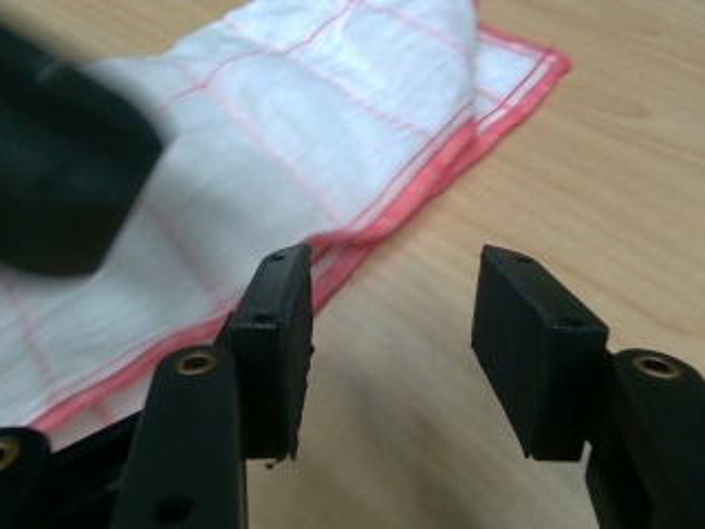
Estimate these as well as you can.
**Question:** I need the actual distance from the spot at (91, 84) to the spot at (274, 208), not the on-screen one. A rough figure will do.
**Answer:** Approximately 9 cm.

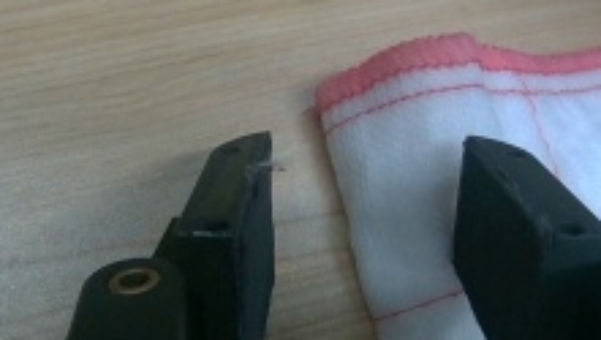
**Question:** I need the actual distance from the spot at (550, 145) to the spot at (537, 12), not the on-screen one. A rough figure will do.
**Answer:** Approximately 5 cm.

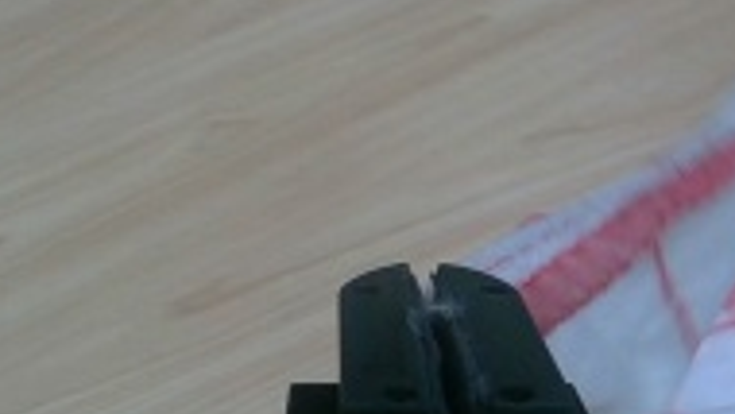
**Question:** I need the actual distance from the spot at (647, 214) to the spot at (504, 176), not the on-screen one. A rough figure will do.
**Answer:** Approximately 4 cm.

